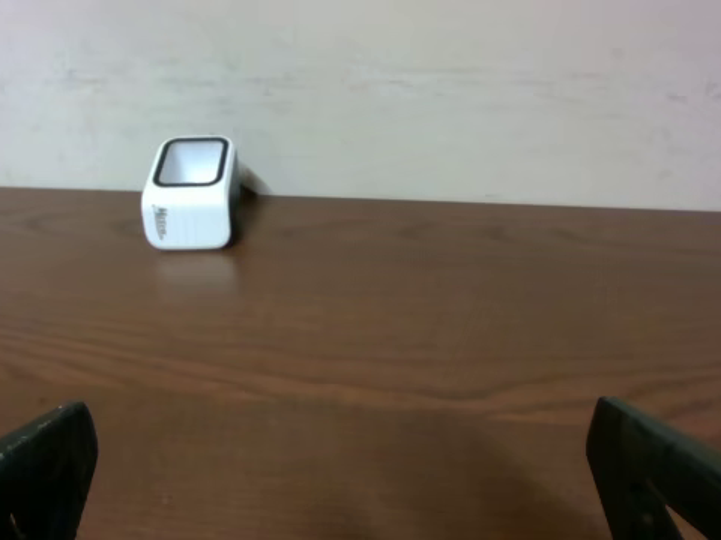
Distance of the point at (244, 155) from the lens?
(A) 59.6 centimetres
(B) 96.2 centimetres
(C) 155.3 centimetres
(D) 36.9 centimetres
(A) 59.6 centimetres
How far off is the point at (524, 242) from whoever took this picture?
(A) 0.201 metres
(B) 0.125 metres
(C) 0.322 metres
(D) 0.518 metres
(D) 0.518 metres
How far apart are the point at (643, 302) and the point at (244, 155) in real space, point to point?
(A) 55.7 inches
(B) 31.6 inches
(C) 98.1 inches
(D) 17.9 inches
(D) 17.9 inches
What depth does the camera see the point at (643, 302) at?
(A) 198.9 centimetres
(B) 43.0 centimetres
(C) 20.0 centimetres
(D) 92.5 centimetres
(B) 43.0 centimetres
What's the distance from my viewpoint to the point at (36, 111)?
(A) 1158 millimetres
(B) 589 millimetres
(B) 589 millimetres
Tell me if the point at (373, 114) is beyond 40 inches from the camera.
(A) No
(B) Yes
(A) No
